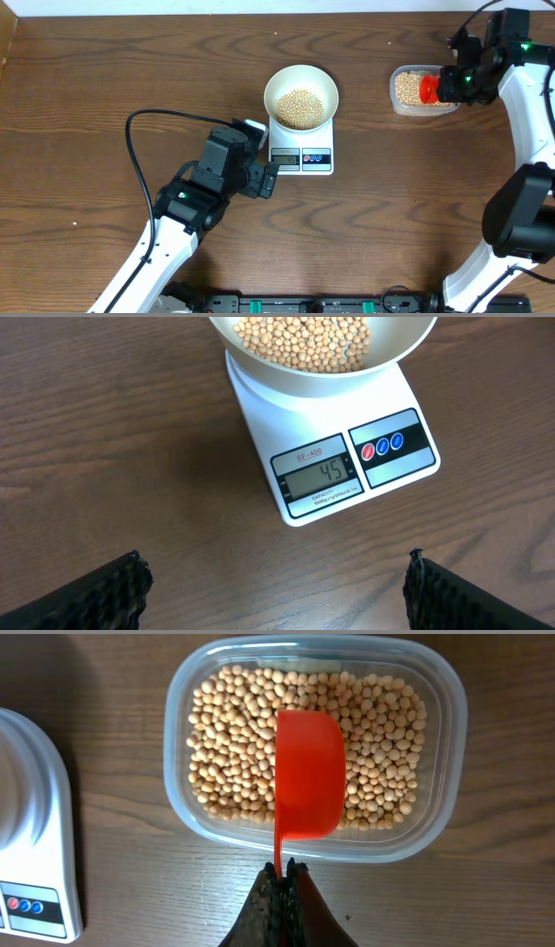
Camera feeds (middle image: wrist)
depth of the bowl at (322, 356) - 0.234 meters
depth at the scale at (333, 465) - 0.241 meters
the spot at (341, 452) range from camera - 0.243 meters
